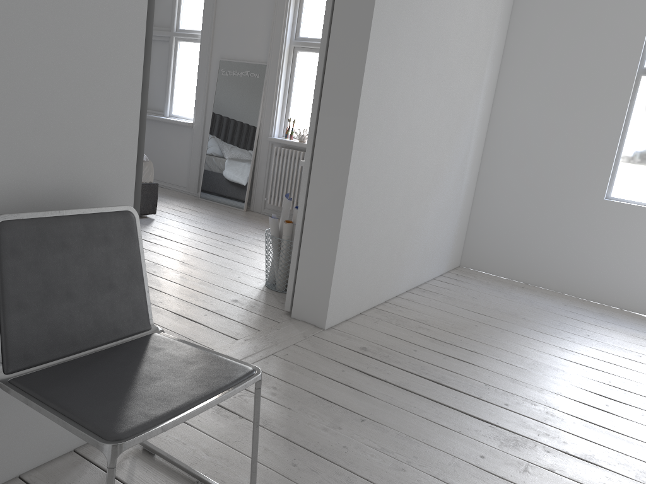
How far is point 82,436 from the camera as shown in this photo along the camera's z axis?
109 cm

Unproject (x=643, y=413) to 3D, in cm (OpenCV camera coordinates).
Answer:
(148, 80, 258)

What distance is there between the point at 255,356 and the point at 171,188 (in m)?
4.51

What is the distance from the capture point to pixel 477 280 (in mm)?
4548

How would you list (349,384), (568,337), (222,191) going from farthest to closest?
(222,191) → (568,337) → (349,384)

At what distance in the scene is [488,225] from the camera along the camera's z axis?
4771 millimetres

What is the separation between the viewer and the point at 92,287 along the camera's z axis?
146 cm

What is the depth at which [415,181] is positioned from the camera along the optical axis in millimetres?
3612

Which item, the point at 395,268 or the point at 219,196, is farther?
the point at 219,196

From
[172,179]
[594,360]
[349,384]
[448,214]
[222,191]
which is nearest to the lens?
[349,384]

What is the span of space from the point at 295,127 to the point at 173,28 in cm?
212

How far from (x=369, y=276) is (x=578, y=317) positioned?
164 cm

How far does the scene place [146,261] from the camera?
3761mm

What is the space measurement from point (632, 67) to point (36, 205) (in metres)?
4.17

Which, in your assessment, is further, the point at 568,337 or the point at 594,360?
the point at 568,337

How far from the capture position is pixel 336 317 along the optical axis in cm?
310

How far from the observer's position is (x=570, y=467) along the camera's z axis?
6.73ft

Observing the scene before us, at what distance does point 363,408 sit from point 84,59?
161cm

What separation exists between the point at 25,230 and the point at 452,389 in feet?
6.26

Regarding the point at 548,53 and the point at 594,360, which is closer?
the point at 594,360

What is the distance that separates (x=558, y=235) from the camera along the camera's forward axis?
14.7ft

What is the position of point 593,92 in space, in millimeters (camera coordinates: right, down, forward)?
(2050, -1122, 4243)

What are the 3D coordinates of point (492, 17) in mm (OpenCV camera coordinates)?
(1250, -1645, 4129)
